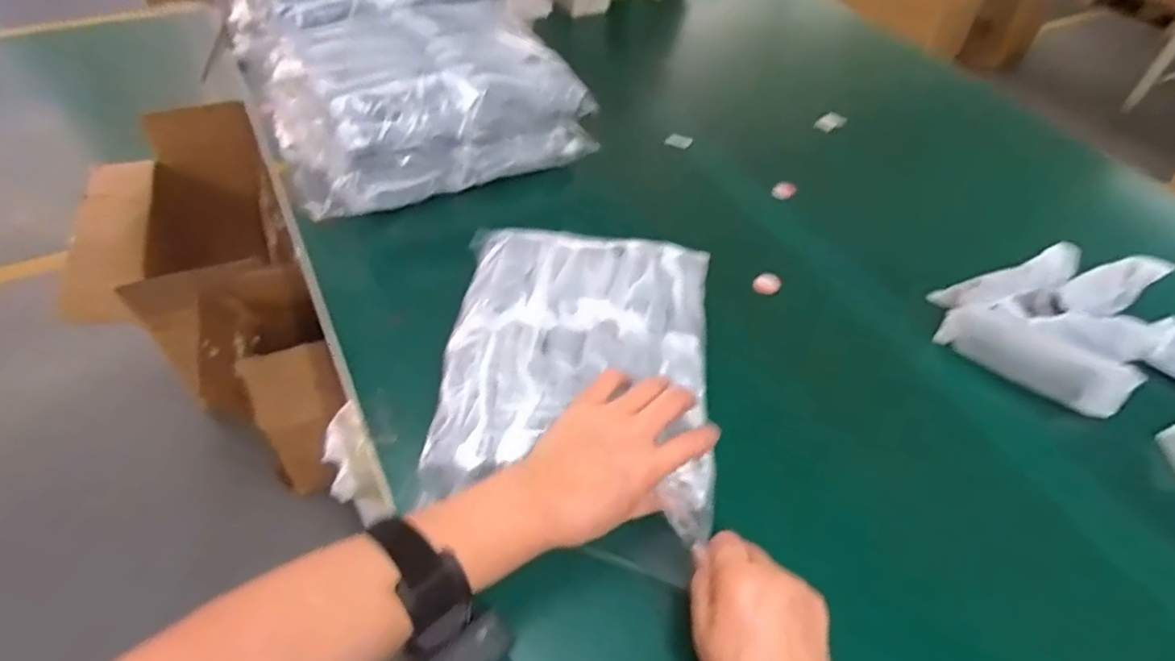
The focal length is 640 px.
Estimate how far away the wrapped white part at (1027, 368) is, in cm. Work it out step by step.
Endpoints: (944, 317), (1127, 399)
Actual span ~ 18.4 cm
Span in the image = sqrt((1127 - 944)**2 + (399 - 317)**2) = 201 px
Depth = focal length * actual span / span in the image = 640 * 18.4 / 201 = 58.6 cm
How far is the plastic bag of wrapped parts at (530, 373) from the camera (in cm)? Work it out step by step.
Endpoints: (639, 238), (639, 572)
Actual span ~ 26.4 cm
Span in the image = 572 - 238 = 334 px
Depth = focal length * actual span / span in the image = 640 * 26.4 / 334 = 50.6 cm
